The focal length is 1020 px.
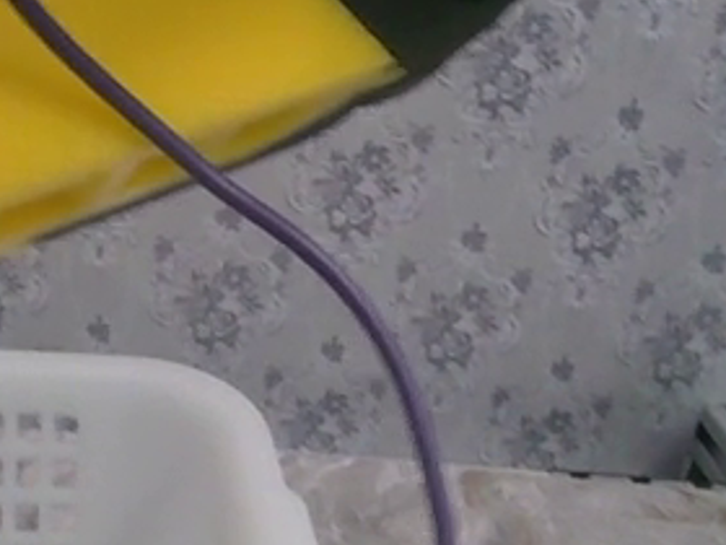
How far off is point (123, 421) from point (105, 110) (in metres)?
0.210

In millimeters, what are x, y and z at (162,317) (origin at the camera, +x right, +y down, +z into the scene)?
(-98, 22, 489)

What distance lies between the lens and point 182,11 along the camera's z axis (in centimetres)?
8.6

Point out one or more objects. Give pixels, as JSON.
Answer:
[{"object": "dark cable", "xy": [434, 473]}]

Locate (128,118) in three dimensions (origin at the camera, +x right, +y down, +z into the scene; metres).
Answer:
(-0.019, -0.012, 0.080)

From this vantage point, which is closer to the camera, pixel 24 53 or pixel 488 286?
pixel 24 53

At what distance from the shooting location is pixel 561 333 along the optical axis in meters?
0.519

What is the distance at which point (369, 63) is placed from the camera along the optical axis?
0.095m

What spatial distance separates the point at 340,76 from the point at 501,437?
0.464 m

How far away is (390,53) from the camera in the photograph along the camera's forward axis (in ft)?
0.317

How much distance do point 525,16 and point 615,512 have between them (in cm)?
21.3

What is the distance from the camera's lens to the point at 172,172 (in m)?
0.090

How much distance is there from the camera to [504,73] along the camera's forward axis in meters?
0.461

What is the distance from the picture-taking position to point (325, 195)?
474 mm

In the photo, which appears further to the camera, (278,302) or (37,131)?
(278,302)

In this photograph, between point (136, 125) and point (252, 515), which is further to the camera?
point (252, 515)

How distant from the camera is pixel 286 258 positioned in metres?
0.484

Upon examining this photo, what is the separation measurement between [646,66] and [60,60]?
16.63 inches
